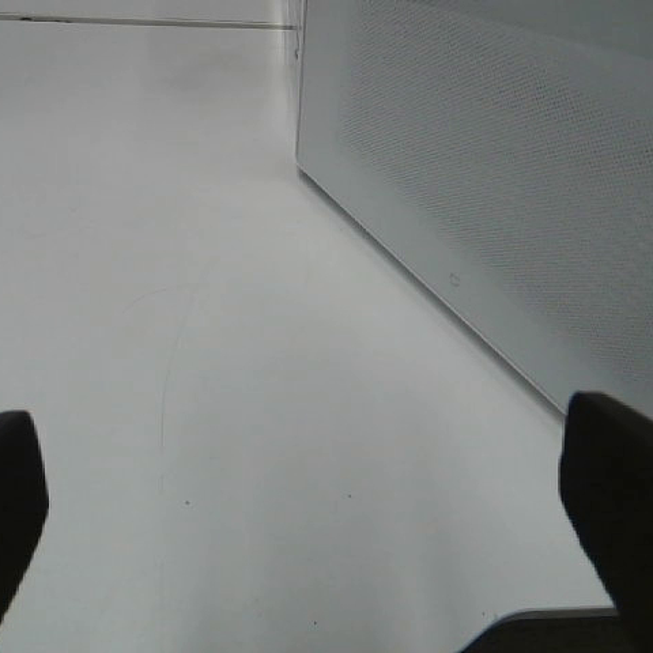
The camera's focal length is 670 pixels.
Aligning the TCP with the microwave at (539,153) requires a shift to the right.
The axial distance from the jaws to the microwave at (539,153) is 23 cm.
